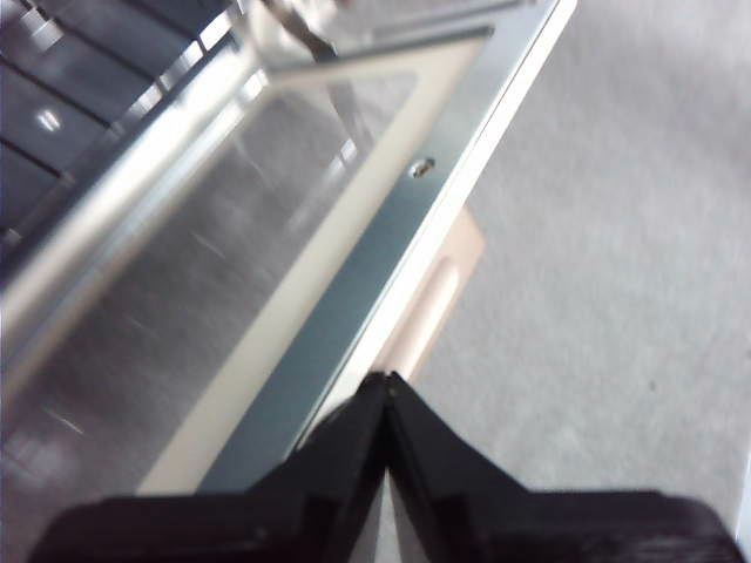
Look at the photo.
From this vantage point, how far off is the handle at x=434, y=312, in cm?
15.2
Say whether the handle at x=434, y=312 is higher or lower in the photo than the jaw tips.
higher
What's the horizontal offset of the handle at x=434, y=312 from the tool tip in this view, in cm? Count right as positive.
+1.3
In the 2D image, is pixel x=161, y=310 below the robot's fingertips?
no
